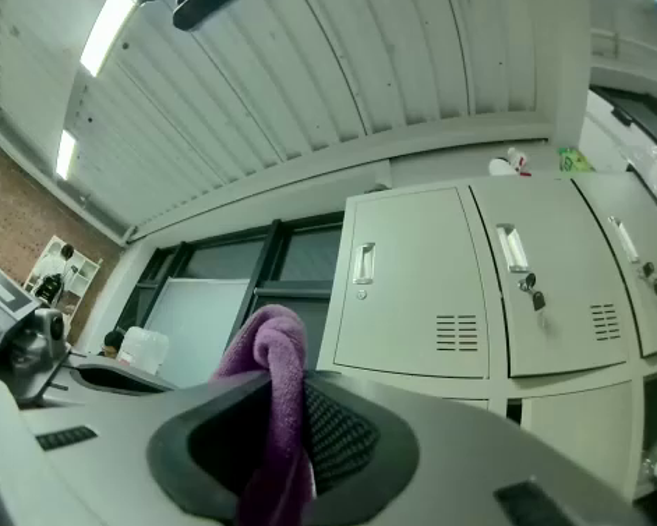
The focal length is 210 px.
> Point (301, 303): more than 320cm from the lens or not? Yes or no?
No
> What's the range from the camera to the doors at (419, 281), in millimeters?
397mm
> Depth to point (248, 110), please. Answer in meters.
1.305m
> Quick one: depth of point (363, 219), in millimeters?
536mm
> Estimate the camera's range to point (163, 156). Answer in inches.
64.4in
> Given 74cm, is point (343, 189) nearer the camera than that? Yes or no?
No
